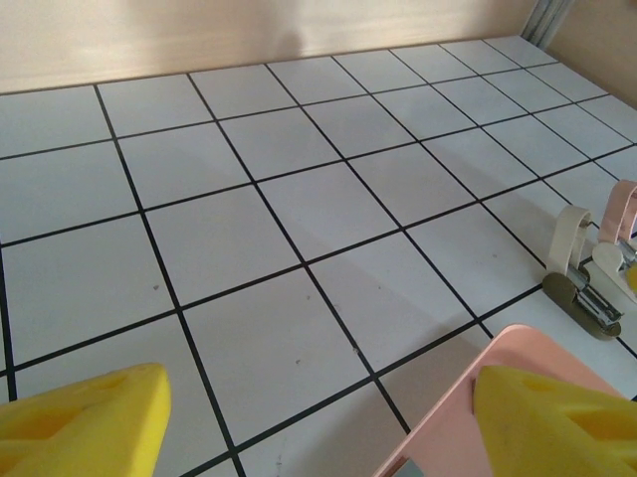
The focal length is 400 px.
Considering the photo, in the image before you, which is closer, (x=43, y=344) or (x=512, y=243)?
(x=43, y=344)

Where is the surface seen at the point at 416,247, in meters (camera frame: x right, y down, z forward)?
(0.087, 0.006, 0.342)

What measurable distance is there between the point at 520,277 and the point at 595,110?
38.5 centimetres

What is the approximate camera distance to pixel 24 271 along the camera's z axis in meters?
0.27

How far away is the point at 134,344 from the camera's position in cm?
25.3

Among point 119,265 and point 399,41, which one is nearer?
point 119,265

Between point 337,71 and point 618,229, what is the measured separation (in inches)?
14.36

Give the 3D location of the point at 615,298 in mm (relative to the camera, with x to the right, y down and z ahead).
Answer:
(261, 51, 341)

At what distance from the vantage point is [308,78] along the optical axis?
49.5 centimetres

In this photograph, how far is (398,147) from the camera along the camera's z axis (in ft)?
1.41

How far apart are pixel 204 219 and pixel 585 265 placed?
13.58 inches

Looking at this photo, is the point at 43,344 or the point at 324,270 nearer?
the point at 43,344

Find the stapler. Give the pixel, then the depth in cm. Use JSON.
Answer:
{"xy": [589, 299], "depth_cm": 30.7}

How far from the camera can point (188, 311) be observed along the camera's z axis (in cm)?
27.3

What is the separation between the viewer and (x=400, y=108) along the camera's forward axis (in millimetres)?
482

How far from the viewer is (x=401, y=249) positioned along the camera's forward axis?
0.34 meters

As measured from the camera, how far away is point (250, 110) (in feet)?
1.42

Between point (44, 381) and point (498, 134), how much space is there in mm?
505
